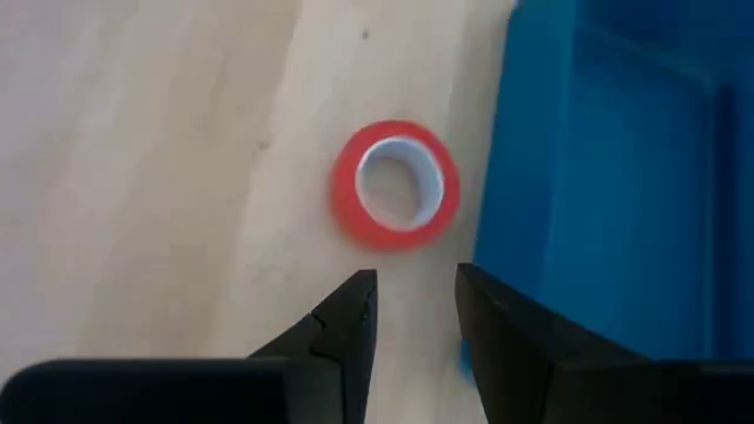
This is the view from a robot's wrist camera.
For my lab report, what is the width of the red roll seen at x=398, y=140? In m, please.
0.062 metres
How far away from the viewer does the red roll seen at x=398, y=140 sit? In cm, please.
18.2 centimetres
